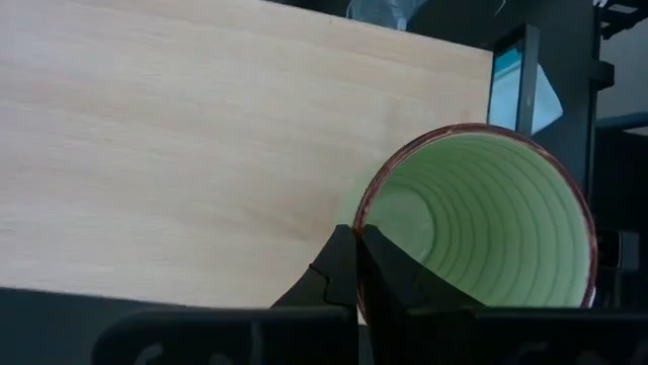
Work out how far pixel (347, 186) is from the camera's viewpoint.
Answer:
around 20.3 centimetres
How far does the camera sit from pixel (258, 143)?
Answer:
around 19.7 centimetres
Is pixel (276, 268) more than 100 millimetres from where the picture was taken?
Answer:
yes
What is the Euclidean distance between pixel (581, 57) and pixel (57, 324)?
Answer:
around 66.7 centimetres
